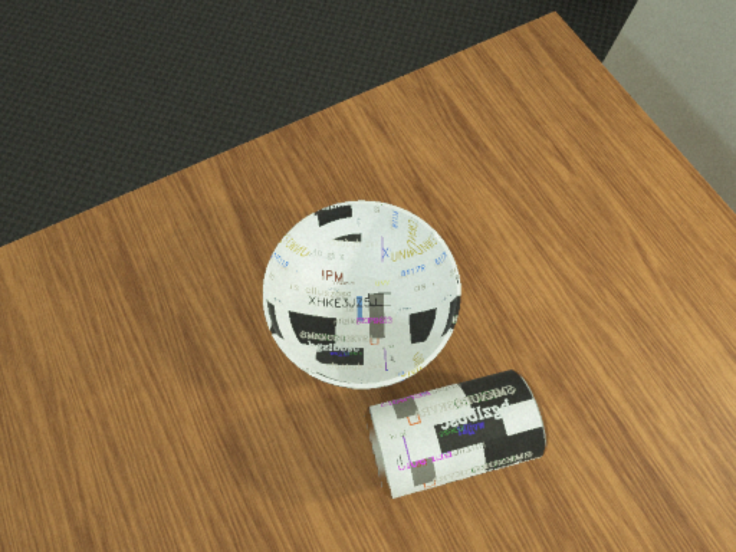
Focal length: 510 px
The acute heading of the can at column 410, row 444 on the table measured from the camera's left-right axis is 14°.
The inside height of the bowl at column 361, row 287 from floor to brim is 54 mm.
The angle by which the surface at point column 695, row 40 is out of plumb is 0°.
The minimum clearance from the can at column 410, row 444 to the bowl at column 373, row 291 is 12 mm.
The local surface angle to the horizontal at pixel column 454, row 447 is 20°.
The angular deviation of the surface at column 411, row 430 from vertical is 78°.
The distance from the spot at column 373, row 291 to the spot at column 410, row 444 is 150 mm.
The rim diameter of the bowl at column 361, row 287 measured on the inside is 149 mm.
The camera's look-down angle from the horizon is 69°.
